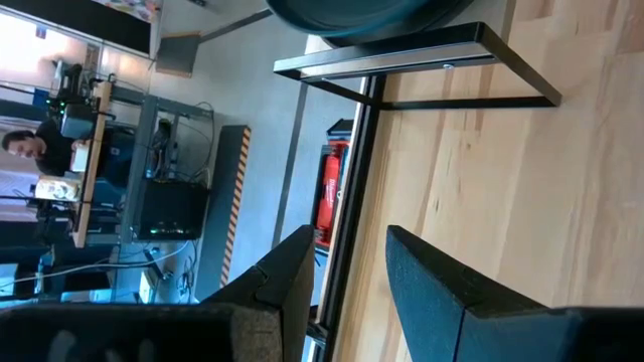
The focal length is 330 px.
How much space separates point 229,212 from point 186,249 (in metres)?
0.878

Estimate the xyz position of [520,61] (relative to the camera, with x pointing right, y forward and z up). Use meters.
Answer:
(0.132, 0.217, 0.082)

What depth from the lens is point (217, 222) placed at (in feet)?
8.797

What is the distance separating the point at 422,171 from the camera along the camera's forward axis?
15.37 inches

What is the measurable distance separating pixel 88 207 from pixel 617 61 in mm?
3036

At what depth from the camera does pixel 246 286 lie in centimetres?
6.5

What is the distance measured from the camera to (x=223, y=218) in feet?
8.538

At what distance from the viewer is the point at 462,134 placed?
0.359 meters

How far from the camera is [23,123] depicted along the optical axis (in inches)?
125.77

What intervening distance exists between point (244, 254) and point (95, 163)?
1.377m

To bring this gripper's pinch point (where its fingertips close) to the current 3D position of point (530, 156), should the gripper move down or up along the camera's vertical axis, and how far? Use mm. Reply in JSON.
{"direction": "up", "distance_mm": 45}

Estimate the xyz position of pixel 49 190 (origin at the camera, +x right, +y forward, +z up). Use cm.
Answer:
(-204.0, 239.4, -5.0)

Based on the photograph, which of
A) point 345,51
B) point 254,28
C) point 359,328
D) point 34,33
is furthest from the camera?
point 34,33

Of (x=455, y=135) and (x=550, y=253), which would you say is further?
(x=455, y=135)

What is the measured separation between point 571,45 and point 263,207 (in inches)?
81.51

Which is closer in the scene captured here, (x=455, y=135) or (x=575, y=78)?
(x=575, y=78)

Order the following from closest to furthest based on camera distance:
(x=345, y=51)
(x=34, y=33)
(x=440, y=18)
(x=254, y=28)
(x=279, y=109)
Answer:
(x=440, y=18) < (x=345, y=51) < (x=279, y=109) < (x=254, y=28) < (x=34, y=33)

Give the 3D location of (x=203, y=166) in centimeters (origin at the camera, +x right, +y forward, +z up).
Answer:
(-111.4, 301.1, 16.1)

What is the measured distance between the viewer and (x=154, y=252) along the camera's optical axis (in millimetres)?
3433

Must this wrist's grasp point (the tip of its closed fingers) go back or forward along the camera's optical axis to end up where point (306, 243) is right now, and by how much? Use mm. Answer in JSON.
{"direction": "back", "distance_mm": 22}

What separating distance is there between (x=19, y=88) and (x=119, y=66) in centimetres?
101.8

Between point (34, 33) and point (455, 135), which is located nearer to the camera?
point (455, 135)

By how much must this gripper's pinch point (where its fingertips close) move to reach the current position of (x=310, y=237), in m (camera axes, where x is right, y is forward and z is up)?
(-0.014, -0.016, 0.004)

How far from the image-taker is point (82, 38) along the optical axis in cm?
393.8

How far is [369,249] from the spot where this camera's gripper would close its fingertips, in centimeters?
33.5

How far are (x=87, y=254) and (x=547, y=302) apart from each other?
3728 millimetres

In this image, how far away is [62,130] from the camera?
239.2 cm
